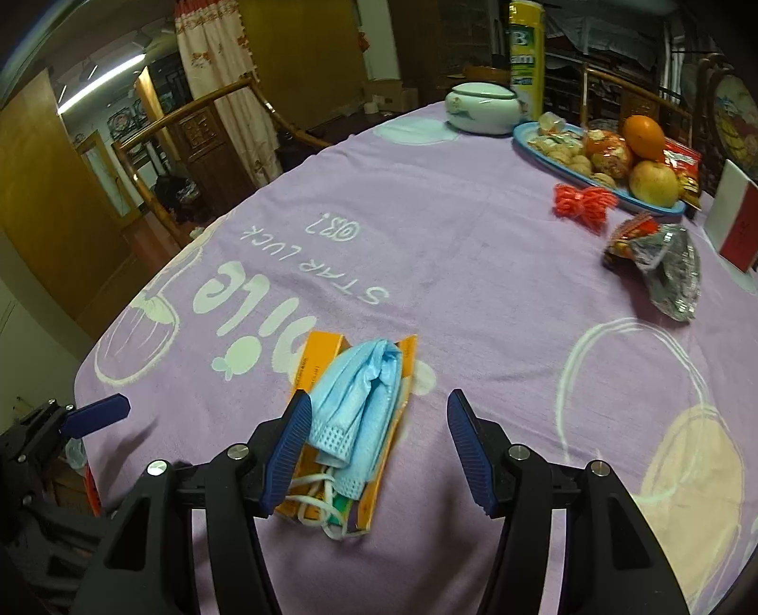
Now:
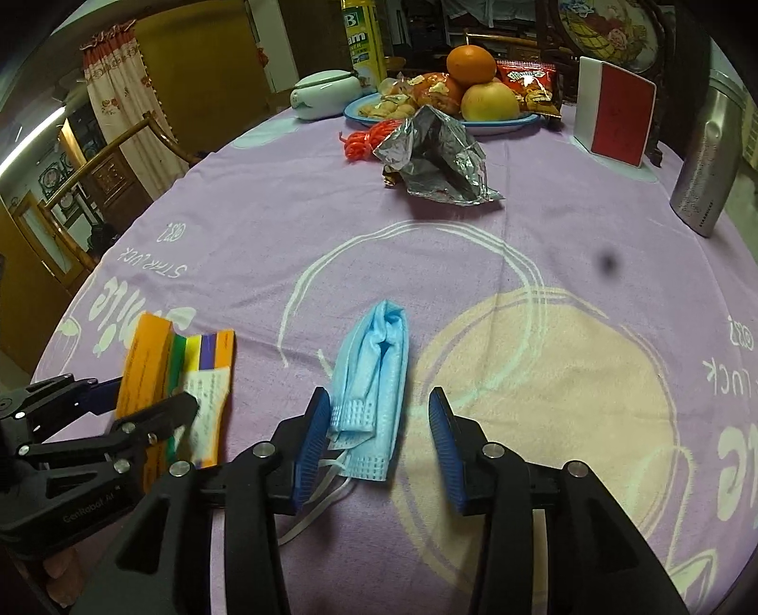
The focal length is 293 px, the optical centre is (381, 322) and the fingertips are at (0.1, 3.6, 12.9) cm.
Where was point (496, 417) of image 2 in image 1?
[680, 502]
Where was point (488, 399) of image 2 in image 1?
[679, 489]
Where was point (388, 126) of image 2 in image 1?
[604, 197]
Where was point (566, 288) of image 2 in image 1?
[716, 407]
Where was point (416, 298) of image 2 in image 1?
[649, 405]
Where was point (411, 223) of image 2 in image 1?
[636, 321]
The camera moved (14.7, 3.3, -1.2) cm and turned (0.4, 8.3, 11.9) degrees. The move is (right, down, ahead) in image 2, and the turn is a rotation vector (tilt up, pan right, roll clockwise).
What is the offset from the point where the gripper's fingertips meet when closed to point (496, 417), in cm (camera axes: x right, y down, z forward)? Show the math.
In image 1: (680, 502)
Lens distortion: too large to triangulate
Depth ≈ 11.7 cm
Right of the camera ≈ 5.1 cm
Down from the camera ≈ 4.2 cm
Offset = (right, down, depth) - fingertips = (5.1, 4.2, 11.7) - (0.1, 3.6, 12.9) = (5.0, 0.6, -1.2) cm
Between the fingers? maybe
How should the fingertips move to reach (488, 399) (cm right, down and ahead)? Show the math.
In image 1: (679, 489)
Lens distortion: too large to triangulate
Depth ≈ 12.2 cm
Right of the camera ≈ 4.8 cm
Down from the camera ≈ 3.5 cm
Offset = (right, down, depth) - fingertips = (4.8, 3.5, 12.2) - (0.1, 3.6, 12.9) = (4.7, -0.1, -0.7) cm
Between the fingers? maybe
